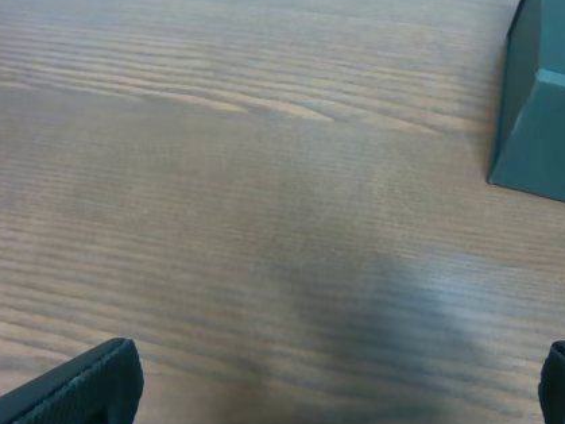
1. What's the distance between the surface at x=92, y=89 and the surface at x=560, y=29?
1: 2in 2: 4in 3: 7in 4: 12in
4
2. Where along the depth axis is the surface at x=488, y=219, counting from the camera?
1: 10in 2: 5in
1
3. Along the viewing direction, how far away is the surface at x=560, y=29?
1: 4in 2: 2in 3: 9in
3
